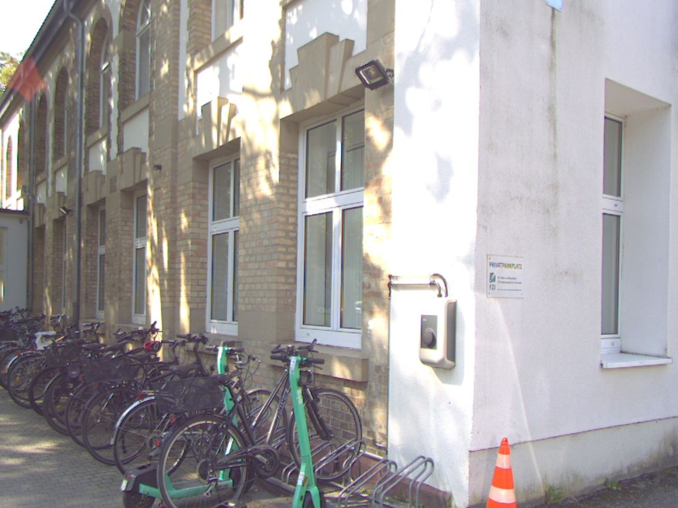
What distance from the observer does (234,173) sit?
682 cm

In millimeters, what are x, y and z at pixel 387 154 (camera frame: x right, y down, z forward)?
(369, -751, 4816)

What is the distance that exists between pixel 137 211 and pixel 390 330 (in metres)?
7.04

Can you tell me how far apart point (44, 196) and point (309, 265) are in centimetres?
1051

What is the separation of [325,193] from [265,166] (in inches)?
29.4

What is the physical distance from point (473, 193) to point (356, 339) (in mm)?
1630

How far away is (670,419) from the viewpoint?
19.6 feet

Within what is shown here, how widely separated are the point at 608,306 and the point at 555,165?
6.72 feet

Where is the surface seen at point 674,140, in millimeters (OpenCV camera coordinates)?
(3103, -1007, 6116)

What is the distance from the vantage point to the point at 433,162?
14.4 feet

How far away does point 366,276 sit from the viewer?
5.07 m

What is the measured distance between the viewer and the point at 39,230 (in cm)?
1549

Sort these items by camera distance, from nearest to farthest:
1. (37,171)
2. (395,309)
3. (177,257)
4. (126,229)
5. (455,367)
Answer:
(455,367) → (395,309) → (177,257) → (126,229) → (37,171)

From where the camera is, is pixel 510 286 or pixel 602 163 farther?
pixel 602 163

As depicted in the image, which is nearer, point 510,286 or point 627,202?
point 510,286

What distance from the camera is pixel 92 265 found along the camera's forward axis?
11.7 m

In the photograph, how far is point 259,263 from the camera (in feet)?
20.5

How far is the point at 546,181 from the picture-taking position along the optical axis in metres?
4.69

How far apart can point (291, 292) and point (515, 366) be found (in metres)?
2.56

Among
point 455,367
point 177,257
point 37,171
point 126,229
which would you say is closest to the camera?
point 455,367

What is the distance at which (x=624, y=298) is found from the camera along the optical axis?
6112 mm

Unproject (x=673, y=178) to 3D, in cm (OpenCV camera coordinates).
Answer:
(310, -66, 609)

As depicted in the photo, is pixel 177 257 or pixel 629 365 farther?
pixel 177 257
